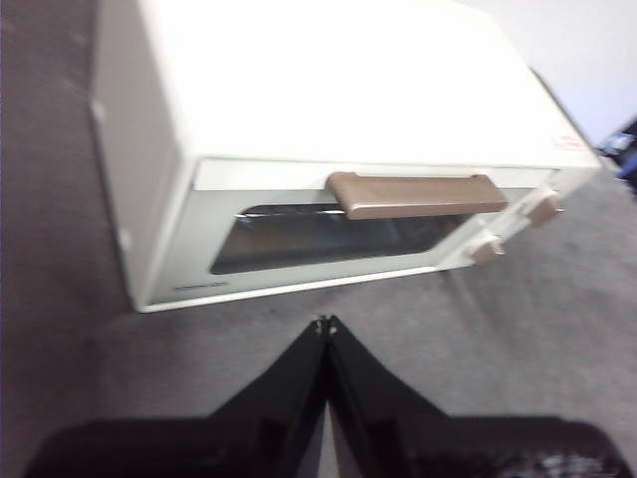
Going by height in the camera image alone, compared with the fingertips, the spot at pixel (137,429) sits lower.
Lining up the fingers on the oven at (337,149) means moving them 0.5 cm right and 3.1 cm up.
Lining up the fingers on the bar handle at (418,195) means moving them 5.4 cm right and 0.2 cm up.
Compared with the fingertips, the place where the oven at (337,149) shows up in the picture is higher.
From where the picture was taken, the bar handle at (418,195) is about 26.8 cm away.
